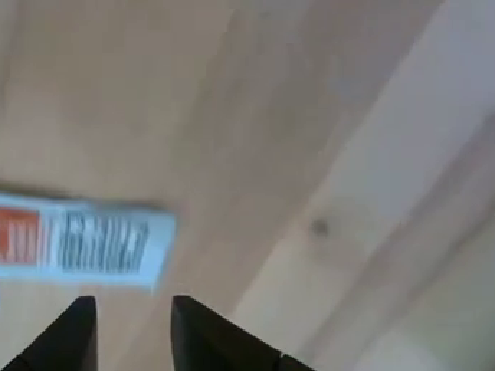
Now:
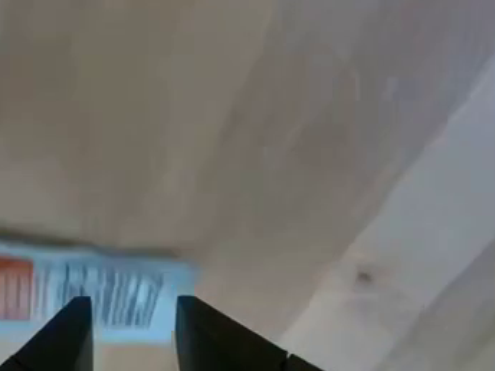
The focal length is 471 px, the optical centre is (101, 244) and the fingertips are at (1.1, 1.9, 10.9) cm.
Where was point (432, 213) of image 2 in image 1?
[376, 170]
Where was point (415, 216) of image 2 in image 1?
[361, 172]
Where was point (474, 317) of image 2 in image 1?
[414, 263]
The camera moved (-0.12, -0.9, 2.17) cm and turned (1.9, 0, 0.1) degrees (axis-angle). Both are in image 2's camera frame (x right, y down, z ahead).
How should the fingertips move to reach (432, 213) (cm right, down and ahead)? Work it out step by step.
Match in image 1: (376, 170)
Lens distortion: small
Corrected for the turn = (376, 170) rotated by (-1.9, 0, -0.1) degrees = (375, 185)
Parallax in x = 375 - 432 = -57 px
Pixels from centre = 375 - 101 = 274 px
Depth = (focal length × move right - pixels from centre × move ahead) / parallax = (471 × (-0.12) - 274 × 2.17) / (-57) = (-56.52 - 594.58) / (-57) = -651.1 / (-57) = 11.4 cm
Right of the camera = (x - centre x) × depth / focal length = (432 - 101) × 11.4 / 471 = 8.0 cm
Down from the camera = (y - centre y) × depth / focal length = (213 - 244) × 11.4 / 471 = -0.8 cm
From the fingertips = (right, down, depth) - fingertips = (8.0, -0.8, 11.4) - (1.1, 1.9, 10.9) = (6.9, -2.7, 0.5) cm
Is that point where the fingertips would close? no
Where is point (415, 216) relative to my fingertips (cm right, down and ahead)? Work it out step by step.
Match in image 1: (361, 172)
Lens distortion: small
Corrected for the turn = (361, 172) rotated by (-1.9, 0, -0.1) degrees = (360, 187)
Parallax in x = 360 - 415 = -55 px
Pixels from centre = 360 - 101 = 259 px
Depth = (focal length × move right - pixels from centre × move ahead) / parallax = (471 × (-0.12) - 259 × 2.17) / (-55) = (-56.52 - 562.03) / (-55) = -618.55 / (-55) = 11.2 cm
Right of the camera = (x - centre x) × depth / focal length = (415 - 101) × 11.2 / 471 = 7.5 cm
Down from the camera = (y - centre y) × depth / focal length = (216 - 244) × 11.2 / 471 = -0.7 cm
From the fingertips = (right, down, depth) - fingertips = (7.5, -0.7, 11.2) - (1.1, 1.9, 10.9) = (6.4, -2.6, 0.3) cm
Is that point where the fingertips would close? no
